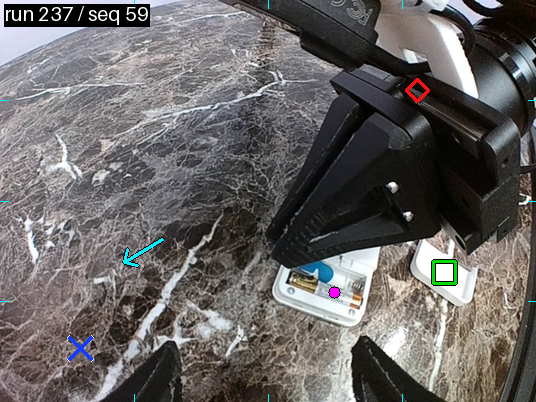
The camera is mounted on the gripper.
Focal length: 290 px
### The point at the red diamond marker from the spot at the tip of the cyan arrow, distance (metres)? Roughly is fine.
Roughly 0.17 m.

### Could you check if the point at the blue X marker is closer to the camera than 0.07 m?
no

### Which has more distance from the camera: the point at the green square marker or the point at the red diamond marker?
The point at the green square marker, by depth.

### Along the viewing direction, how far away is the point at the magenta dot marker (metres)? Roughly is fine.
Close to 0.15 m.

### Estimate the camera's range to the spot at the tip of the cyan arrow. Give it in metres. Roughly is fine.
I'd estimate 0.16 m.

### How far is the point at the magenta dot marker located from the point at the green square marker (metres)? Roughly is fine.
Estimated: 0.10 m.

